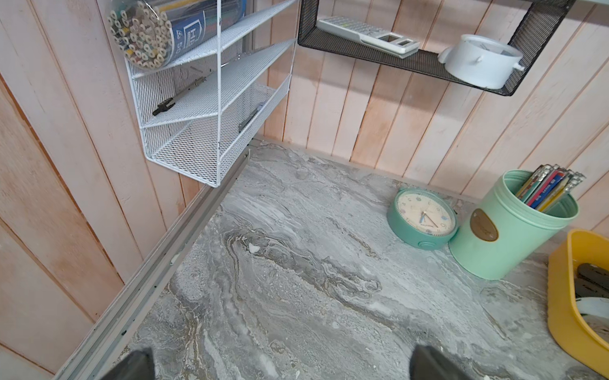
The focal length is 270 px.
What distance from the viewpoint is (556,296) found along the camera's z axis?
0.462m

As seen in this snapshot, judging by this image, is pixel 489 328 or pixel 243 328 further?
pixel 489 328

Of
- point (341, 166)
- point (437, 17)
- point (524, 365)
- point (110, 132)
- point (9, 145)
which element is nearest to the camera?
point (9, 145)

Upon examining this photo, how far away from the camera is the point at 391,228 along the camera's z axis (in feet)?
1.805

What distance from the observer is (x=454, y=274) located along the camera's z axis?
19.65 inches

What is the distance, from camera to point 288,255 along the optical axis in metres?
0.470

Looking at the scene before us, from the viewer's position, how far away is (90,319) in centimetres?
37.2

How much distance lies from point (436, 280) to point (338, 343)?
0.213 meters

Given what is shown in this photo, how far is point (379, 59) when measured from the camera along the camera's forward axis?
1.427ft

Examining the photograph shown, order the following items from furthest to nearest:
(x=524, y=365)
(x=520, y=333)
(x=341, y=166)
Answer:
(x=341, y=166) > (x=520, y=333) > (x=524, y=365)

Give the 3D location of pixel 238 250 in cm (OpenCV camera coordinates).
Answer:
(-11.6, 10.0, 46.1)

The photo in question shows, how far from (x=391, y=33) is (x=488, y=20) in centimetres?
16.4

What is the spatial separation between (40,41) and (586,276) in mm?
838

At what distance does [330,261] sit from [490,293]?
27.4cm

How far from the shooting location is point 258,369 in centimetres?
34.4

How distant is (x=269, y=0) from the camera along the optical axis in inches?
22.41

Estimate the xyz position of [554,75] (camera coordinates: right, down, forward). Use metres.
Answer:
(0.430, -0.185, 0.520)

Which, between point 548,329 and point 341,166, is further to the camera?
point 341,166

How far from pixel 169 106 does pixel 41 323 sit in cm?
30.2

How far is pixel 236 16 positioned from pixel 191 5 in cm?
11.8

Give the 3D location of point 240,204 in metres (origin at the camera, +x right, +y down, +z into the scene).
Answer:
(-0.130, 0.028, 0.534)

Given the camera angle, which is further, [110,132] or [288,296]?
[288,296]

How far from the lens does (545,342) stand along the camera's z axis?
1.441 feet
